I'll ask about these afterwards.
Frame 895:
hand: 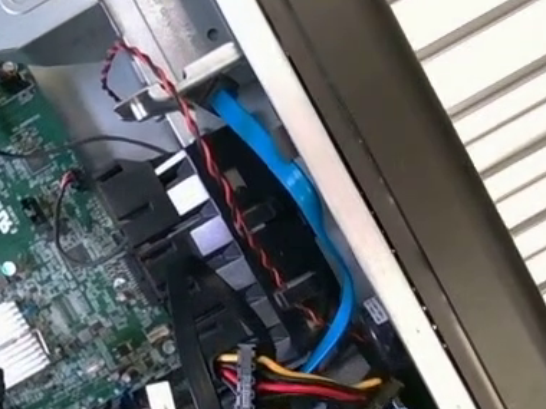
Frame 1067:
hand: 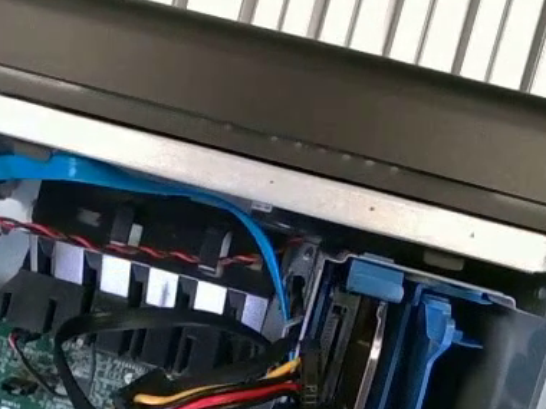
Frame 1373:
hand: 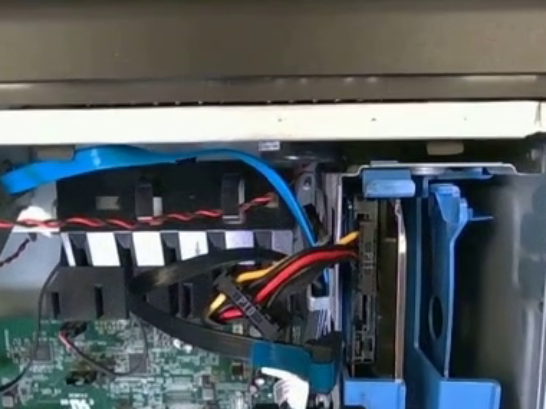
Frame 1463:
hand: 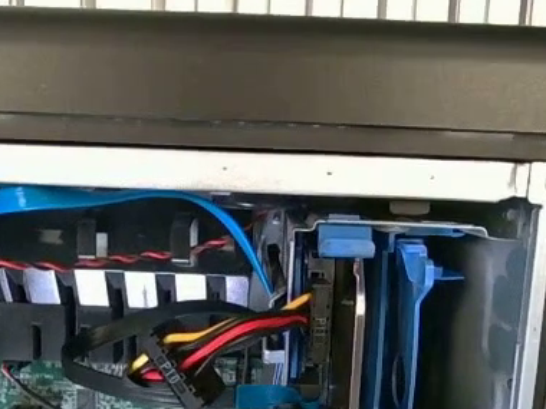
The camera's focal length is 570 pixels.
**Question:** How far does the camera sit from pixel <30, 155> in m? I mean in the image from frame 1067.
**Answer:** around 0.171 metres

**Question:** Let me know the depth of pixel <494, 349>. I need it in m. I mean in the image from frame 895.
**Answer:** around 0.176 metres

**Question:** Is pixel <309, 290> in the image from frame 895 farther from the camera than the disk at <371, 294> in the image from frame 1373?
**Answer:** yes

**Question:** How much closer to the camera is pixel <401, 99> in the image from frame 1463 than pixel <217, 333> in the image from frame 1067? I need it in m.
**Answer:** 0.077 metres

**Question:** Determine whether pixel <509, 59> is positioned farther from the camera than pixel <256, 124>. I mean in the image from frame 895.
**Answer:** yes

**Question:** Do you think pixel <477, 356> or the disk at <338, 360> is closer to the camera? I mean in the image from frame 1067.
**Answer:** the disk at <338, 360>

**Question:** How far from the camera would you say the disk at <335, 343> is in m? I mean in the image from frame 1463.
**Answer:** around 0.177 metres

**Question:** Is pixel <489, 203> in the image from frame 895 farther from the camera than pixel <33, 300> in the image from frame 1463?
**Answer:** no

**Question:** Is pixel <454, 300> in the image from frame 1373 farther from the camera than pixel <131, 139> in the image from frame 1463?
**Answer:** yes

